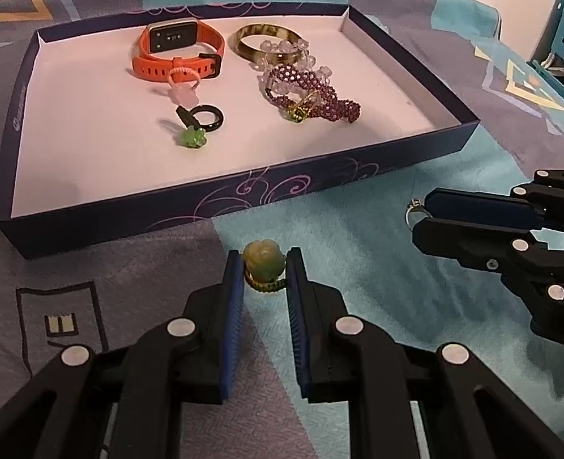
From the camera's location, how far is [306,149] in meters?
0.207

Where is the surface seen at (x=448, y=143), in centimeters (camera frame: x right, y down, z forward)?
(11.7, -5.5, 21.8)

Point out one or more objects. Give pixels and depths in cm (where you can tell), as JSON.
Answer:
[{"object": "navy tray", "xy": [378, 159], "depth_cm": 18.9}, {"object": "green-stone ring", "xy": [263, 259]}, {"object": "orange watch", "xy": [177, 49], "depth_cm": 24.2}]

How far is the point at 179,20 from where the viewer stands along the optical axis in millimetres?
224

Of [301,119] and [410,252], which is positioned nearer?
[410,252]

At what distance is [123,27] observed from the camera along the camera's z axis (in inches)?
8.69

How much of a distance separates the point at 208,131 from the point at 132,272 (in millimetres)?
97

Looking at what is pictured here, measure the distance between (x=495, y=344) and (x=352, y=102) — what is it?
0.182 m

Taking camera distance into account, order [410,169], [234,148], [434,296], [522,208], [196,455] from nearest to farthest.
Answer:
1. [196,455]
2. [522,208]
3. [434,296]
4. [234,148]
5. [410,169]

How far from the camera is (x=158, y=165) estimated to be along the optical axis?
0.178 meters

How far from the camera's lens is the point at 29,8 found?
0.724 feet

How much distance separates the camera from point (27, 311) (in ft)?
0.399

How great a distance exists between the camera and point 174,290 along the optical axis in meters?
0.147

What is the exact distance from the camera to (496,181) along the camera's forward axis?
0.759ft

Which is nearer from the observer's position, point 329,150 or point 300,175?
point 300,175

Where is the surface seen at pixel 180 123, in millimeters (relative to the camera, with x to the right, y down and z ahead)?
(-62, -63, 197)

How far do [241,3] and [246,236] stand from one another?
0.212 m

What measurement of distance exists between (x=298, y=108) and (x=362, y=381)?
189 mm
